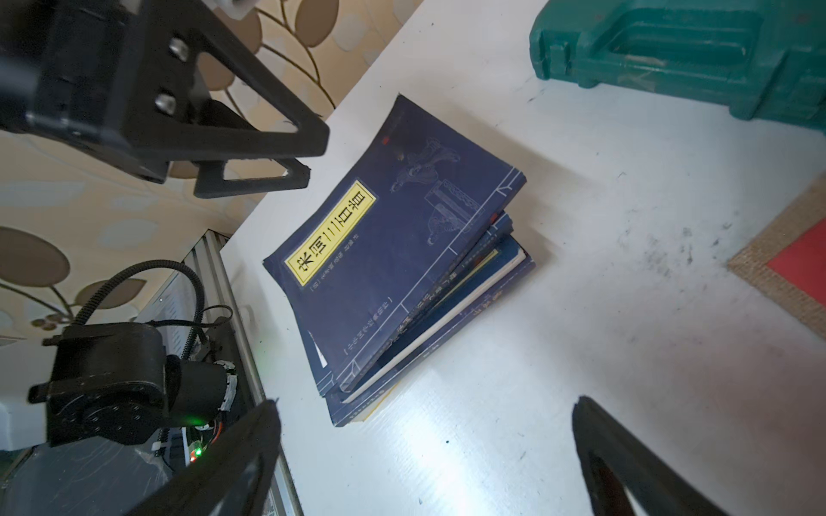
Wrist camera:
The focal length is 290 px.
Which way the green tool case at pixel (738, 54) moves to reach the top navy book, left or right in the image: left.
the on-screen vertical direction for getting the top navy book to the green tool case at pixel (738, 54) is up
